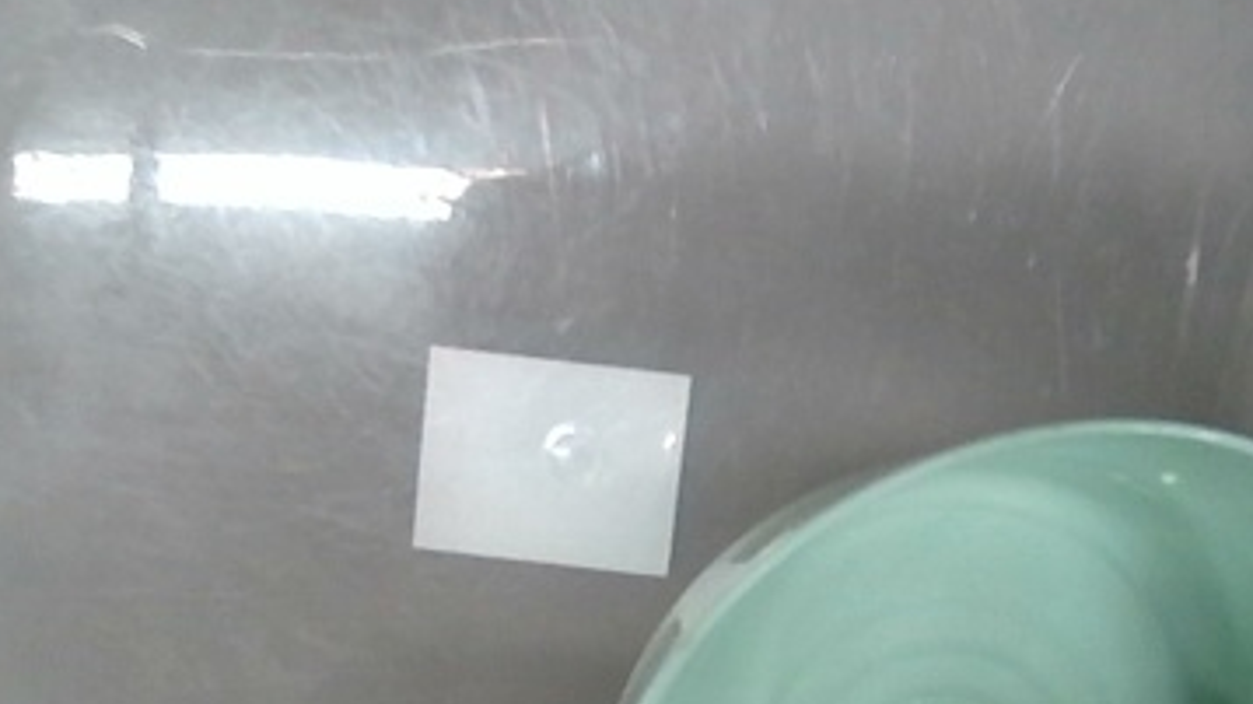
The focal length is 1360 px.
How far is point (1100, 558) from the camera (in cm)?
20.2
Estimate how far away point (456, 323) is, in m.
0.230
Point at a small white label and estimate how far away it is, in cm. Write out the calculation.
Position in the image: (554, 457)
Edges: (423, 447), (676, 476)
Span in pixels = √((676 − 423)² + (476 − 447)²) = 255 px
True span ≈ 4.4 cm
Distance = focal length × true span ÷ span in pixels = 1360 × 4.4 ÷ 255 = 23.5 cm
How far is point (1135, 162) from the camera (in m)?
0.225
